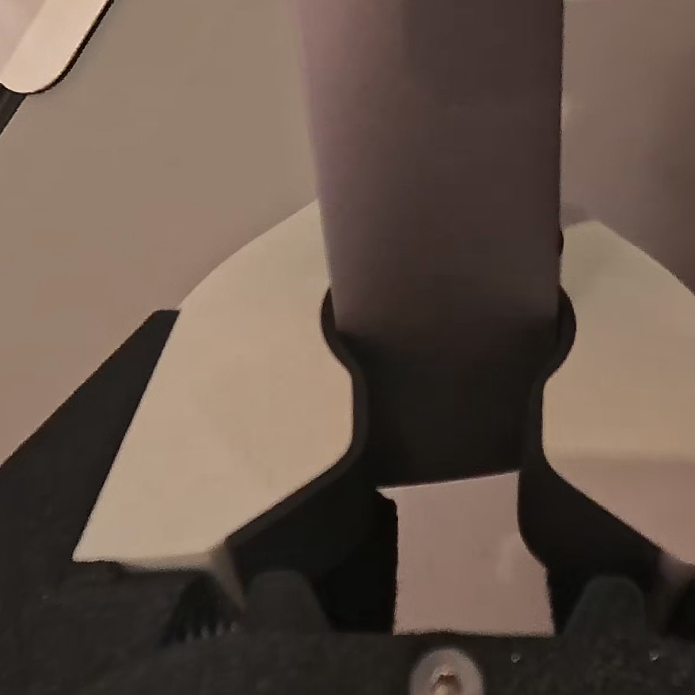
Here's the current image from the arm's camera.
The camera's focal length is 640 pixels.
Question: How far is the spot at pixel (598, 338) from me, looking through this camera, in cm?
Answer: 9 cm

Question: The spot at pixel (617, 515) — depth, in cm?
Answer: 7 cm

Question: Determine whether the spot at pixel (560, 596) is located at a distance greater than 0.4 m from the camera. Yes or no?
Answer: No

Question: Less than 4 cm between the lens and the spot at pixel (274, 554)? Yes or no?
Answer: No

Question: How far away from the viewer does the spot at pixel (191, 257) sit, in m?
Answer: 0.32 m

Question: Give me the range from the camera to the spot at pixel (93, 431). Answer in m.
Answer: 0.08 m

